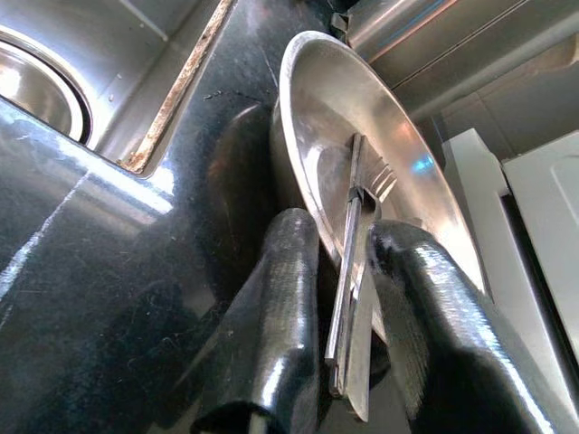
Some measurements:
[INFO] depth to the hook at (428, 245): not in view
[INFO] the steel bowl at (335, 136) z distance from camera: 23.4 cm
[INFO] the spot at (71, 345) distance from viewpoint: 8.7 cm
